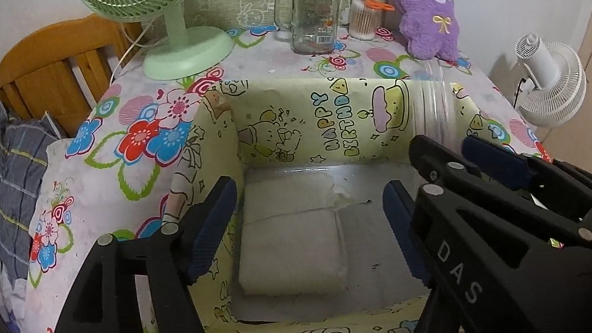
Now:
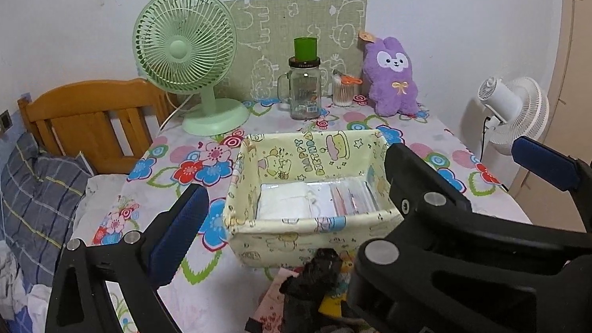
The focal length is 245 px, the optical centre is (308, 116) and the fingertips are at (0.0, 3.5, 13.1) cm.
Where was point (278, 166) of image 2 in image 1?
[276, 140]
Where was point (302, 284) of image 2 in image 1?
out of view
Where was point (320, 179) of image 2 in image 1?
[348, 160]
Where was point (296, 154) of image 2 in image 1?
[312, 121]
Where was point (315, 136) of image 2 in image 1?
[352, 88]
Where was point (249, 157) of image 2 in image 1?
[217, 129]
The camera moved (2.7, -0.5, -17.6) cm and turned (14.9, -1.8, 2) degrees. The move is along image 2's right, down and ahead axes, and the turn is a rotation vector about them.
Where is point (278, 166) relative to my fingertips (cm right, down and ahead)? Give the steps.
Match in image 1: (276, 140)
Lens distortion: small
Corrected for the turn = (276, 140) rotated by (-14.9, 1.8, -2) degrees = (284, 208)
Parallax in y = 208 − 166 = 42 px
Pixels from centre = 208 − 116 = 92 px
Depth = (focal length × move down − pixels from centre × move ahead) ÷ parallax = (245 × (-0.5) − 92 × (-17.6)) ÷ 42 = (-122.5 − (-1619.2)) ÷ 42 = 1496.7 ÷ 42 = 35.6 cm
Right of the camera = (x − centre x) × depth ÷ focal length = (278 − 308) × 35.6 ÷ 245 = -4.4 cm
Down from the camera = (y − centre y) × depth ÷ focal length = (166 − 116) × 35.6 ÷ 245 = 7.3 cm
Offset = (right, down, depth) − fingertips = (-4.4, 7.3, 35.6) − (0.0, 3.5, 13.1) = (-4.4, 3.8, 22.5) cm
Would the fingertips close on that exact spot? no
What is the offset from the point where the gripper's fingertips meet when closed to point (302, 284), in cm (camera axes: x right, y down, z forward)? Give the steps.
Match in image 1: out of view, so can't triangulate
Depth by eye ≈ 18.7 cm
Right of the camera ≈ -0.6 cm
Down from the camera ≈ 15.5 cm
Offset = (right, down, depth) − fingertips = (-0.6, 15.5, 18.7) − (0.0, 3.5, 13.1) = (-0.6, 12.0, 5.6) cm
Would the fingertips close on that exact spot? no
